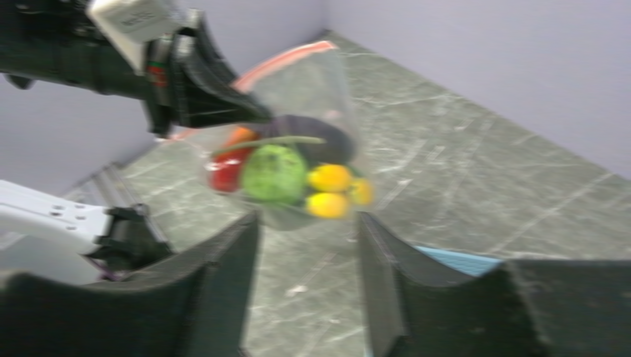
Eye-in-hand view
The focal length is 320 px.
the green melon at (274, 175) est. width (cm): 7
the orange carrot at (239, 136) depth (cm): 36
